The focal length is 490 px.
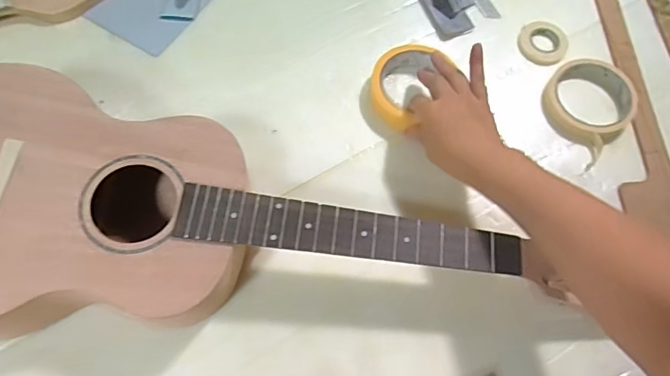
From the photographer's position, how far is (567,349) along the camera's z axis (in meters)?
0.441

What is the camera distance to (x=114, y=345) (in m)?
0.429

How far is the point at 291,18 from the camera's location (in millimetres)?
576

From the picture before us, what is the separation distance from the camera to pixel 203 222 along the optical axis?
39.7 centimetres

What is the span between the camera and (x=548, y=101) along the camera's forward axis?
0.534 meters

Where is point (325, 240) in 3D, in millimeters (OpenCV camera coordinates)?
(-8, 43, 400)

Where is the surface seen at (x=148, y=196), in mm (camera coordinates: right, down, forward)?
(-182, 8, 477)

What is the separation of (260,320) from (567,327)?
0.297m

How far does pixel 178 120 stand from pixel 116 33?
192 millimetres

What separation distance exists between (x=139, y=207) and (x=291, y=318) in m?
0.182

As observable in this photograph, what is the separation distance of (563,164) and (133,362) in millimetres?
463

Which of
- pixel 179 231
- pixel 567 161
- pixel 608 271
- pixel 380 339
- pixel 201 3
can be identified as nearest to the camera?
pixel 608 271

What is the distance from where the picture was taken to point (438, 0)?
577 mm

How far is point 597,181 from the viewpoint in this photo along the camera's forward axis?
0.504 metres

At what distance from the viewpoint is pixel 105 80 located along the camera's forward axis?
52.4 centimetres

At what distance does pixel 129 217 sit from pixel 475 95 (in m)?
0.350

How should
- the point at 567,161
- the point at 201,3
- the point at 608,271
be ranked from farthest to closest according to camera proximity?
the point at 201,3
the point at 567,161
the point at 608,271

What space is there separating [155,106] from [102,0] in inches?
6.45

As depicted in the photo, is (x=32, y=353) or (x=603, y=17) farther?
(x=603, y=17)

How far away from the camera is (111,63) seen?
0.532 m

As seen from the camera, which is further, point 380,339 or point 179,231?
point 380,339

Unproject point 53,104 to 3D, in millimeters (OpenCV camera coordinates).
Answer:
(-246, -73, 425)

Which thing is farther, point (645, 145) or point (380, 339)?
point (645, 145)
